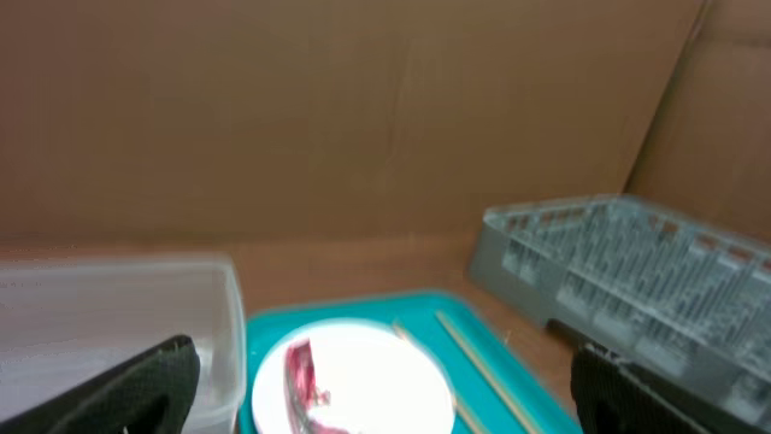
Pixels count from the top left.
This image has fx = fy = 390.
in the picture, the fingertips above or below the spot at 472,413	above
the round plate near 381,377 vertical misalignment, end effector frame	253 millimetres down
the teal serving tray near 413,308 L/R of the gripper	right
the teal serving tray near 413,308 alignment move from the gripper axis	38 millimetres right, 269 millimetres down
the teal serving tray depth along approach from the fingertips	352 millimetres
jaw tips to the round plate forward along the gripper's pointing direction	219 millimetres
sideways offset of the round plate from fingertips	4 millimetres left
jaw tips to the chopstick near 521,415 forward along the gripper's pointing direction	195 millimetres
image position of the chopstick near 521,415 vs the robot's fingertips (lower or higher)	lower
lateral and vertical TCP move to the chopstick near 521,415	137 millimetres right, 278 millimetres down
